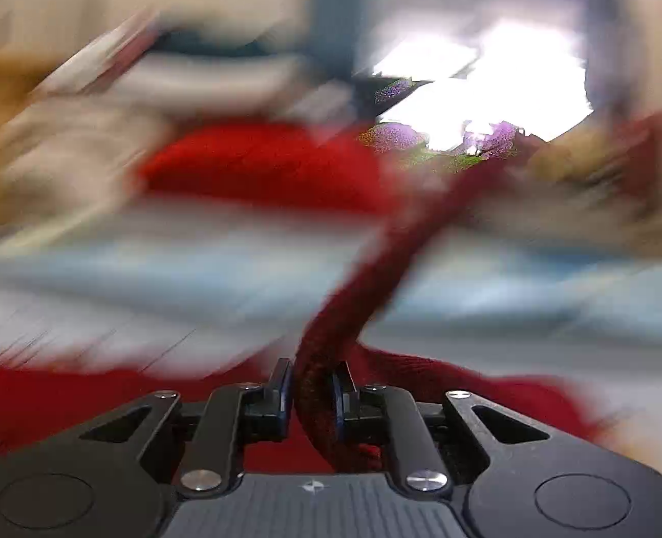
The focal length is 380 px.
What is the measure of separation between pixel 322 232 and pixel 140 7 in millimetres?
1327

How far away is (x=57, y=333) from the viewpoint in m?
0.430

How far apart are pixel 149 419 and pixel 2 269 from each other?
3.051 feet

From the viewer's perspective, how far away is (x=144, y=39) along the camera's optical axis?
850 mm

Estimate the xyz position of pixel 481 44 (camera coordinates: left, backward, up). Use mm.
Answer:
(-836, -1728, 1231)

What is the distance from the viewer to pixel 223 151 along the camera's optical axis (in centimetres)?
69.1

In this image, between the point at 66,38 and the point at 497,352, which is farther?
the point at 66,38

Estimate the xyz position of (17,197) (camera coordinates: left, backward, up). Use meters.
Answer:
(0.947, -0.861, 0.229)

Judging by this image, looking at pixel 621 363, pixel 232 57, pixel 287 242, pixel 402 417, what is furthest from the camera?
pixel 232 57

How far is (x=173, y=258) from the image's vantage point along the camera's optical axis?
2.218 ft

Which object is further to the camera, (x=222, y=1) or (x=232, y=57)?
(x=222, y=1)

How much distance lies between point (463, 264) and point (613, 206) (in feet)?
2.793

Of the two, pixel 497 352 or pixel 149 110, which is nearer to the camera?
pixel 497 352

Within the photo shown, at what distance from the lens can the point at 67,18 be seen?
3.386 feet

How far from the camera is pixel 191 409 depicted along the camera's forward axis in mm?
85

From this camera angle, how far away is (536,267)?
657 mm

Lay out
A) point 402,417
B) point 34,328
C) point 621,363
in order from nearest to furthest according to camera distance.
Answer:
point 402,417, point 621,363, point 34,328

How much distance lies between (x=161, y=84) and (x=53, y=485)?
39.85 inches

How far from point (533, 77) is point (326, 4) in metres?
1.141

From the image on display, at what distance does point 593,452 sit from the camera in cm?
5.6

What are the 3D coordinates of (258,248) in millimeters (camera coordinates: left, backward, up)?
(141, -734, 40)

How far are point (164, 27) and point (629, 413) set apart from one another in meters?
1.297

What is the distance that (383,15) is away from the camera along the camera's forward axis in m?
1.817
